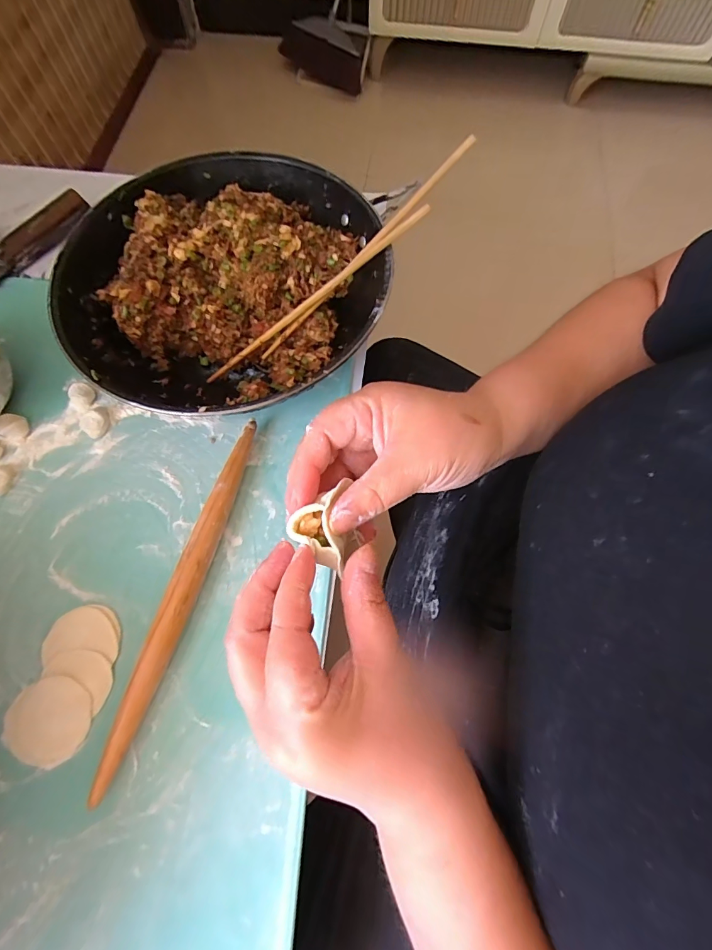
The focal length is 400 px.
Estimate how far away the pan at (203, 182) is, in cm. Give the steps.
Opposite edges: (50, 282), (392, 282)
Physical size ≈ 35.8 cm
Apparent size = 392 − 50 = 342 px
Distance from the camera = focal length × physical size ÷ apparent size = 400 × 35.8 ÷ 342 = 41.9 cm
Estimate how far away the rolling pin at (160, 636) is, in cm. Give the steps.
Opposite edges: (252, 419), (93, 808)
Physical size ≈ 36.7 cm
Apparent size = √((252 − 93)² + (808 − 419)²) = 420 px
Distance from the camera = focal length × physical size ÷ apparent size = 400 × 36.7 ÷ 420 = 35.0 cm
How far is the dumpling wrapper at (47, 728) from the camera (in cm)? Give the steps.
Opposite edges: (47, 676), (47, 770)
Physical size ≈ 7.5 cm
Apparent size = 770 − 676 = 94 px
Distance from the camera = focal length × physical size ÷ apparent size = 400 × 7.5 ÷ 94 = 31.9 cm
